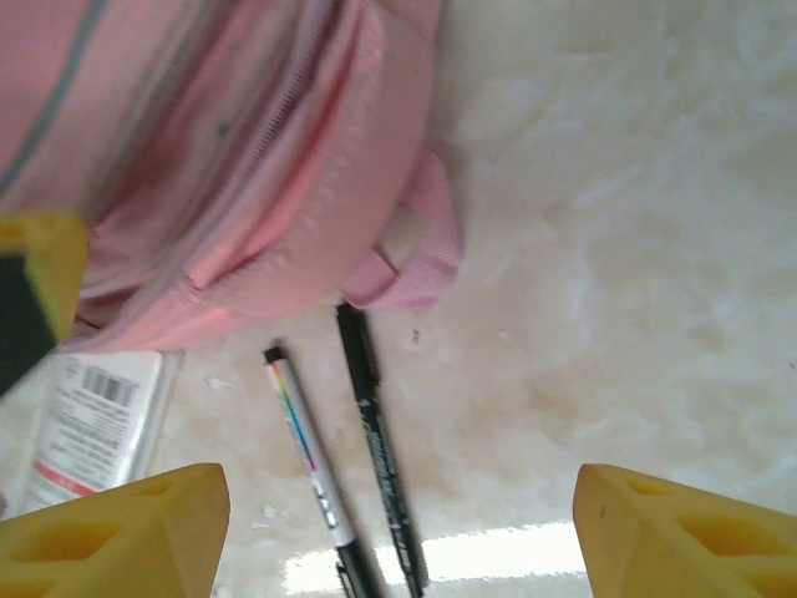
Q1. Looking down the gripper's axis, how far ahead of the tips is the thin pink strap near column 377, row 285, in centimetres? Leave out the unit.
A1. 14.6

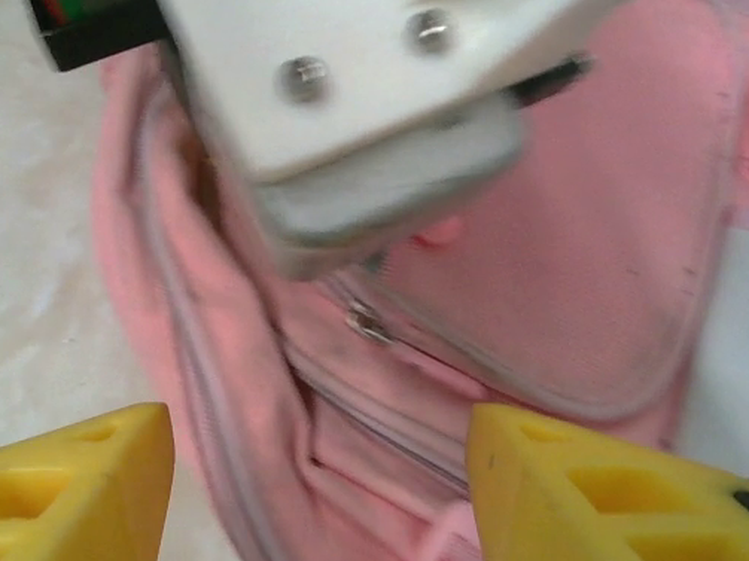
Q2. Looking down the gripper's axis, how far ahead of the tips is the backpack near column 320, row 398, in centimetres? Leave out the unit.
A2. 6.4

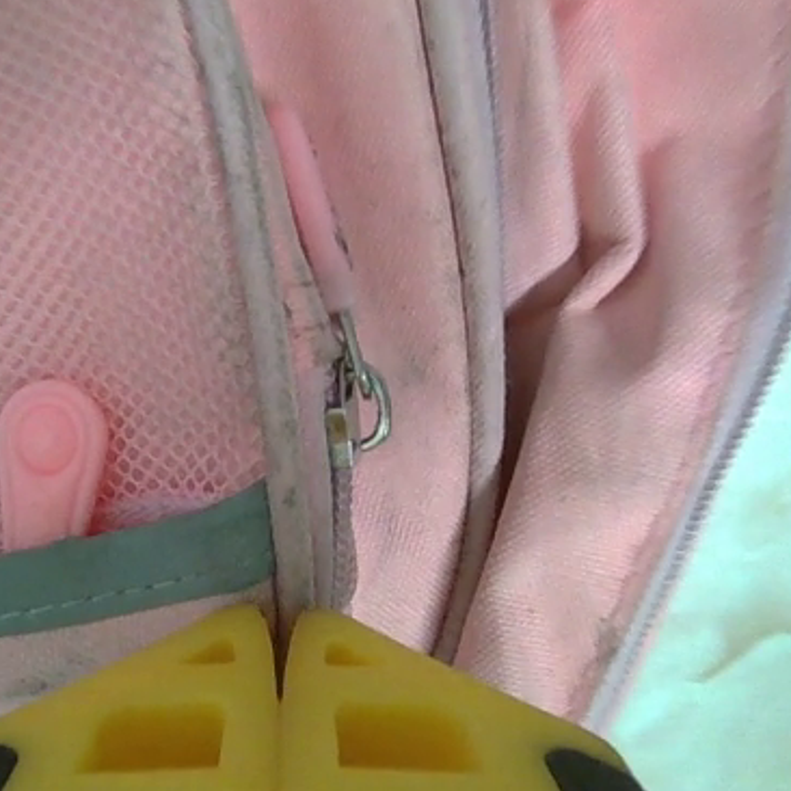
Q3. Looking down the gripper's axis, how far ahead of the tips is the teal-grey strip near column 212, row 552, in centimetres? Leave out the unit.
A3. 0.8

